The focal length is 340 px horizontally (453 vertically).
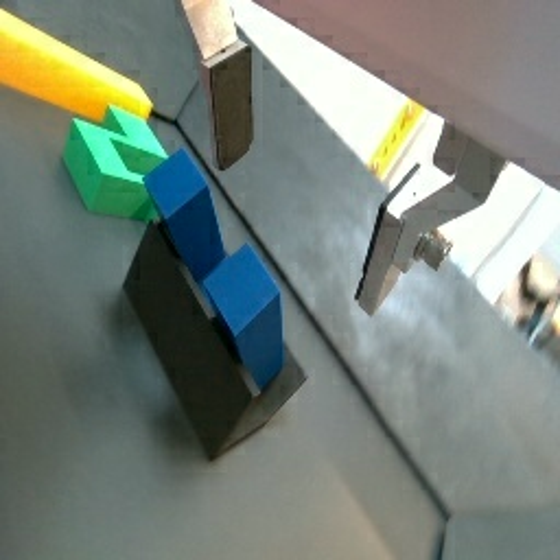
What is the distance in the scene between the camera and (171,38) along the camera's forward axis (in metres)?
0.529

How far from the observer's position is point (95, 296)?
23.0 cm

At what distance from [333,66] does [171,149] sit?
1.067 ft

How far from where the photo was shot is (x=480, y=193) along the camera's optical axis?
0.086m

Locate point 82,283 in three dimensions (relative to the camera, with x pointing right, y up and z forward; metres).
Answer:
(-0.129, 0.000, 0.230)

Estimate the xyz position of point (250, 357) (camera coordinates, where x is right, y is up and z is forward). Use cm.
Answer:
(-1.4, -3.3, 20.4)

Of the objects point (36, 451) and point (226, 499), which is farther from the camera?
point (226, 499)

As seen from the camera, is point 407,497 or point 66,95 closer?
point 407,497

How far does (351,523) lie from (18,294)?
25.0 centimetres

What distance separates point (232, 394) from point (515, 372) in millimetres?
373

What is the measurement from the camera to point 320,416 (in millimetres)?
317

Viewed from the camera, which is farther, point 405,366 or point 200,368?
point 405,366

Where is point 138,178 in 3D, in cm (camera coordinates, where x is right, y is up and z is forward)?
(-11.9, 6.9, 30.1)

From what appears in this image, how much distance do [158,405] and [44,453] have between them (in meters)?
0.065

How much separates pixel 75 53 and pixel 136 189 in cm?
16.4

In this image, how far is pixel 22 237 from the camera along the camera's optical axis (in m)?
0.221

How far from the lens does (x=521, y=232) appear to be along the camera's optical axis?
18.94 inches

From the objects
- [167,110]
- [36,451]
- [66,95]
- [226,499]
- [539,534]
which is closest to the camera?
[36,451]

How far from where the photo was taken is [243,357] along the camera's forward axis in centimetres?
19.7

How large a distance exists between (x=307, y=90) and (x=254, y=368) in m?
0.536

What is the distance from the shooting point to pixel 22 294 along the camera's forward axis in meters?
0.197

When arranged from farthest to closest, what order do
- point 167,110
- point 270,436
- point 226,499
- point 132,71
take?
point 167,110, point 132,71, point 270,436, point 226,499

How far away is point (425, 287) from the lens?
444 mm
